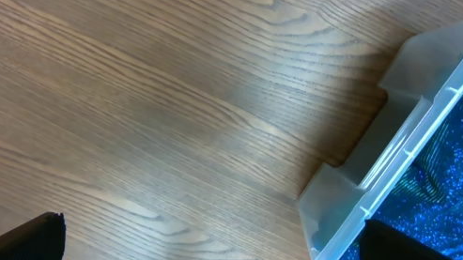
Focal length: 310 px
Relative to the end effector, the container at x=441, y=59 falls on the right.
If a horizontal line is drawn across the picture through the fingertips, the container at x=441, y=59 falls above it.
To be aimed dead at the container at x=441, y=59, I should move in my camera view up.
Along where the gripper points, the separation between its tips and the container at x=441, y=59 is 168 mm.
